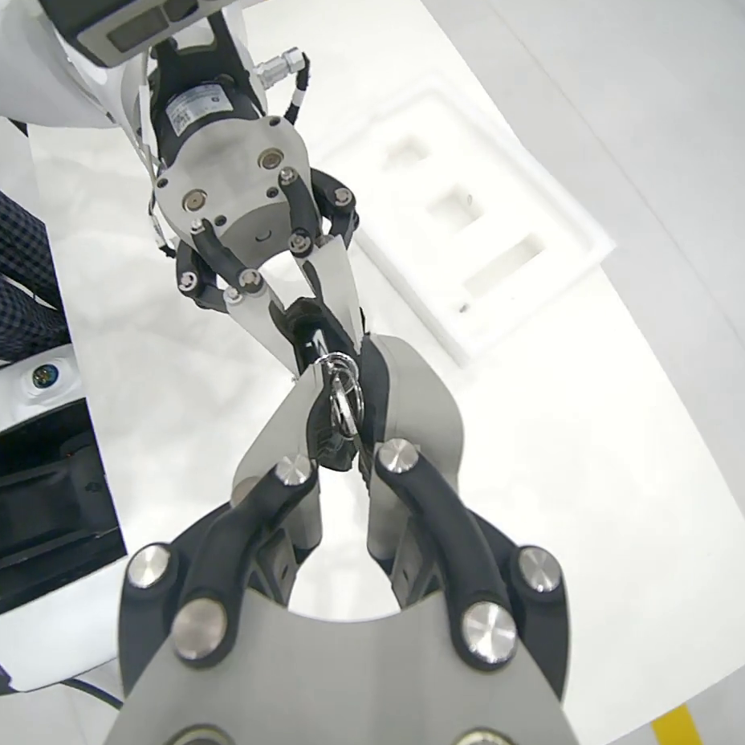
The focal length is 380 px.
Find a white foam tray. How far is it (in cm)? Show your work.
Position in the image: (474, 234)
Edges: (380, 269), (525, 149)
Apparent size = √((525 − 380)² + (269 − 149)²) = 188 px
Physical size ≈ 21.6 cm
Depth = focal length × physical size / apparent size = 380 × 21.6 / 188 = 43.7 cm
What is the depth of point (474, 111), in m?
0.441
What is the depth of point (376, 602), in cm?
37.2
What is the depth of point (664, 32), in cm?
131.1
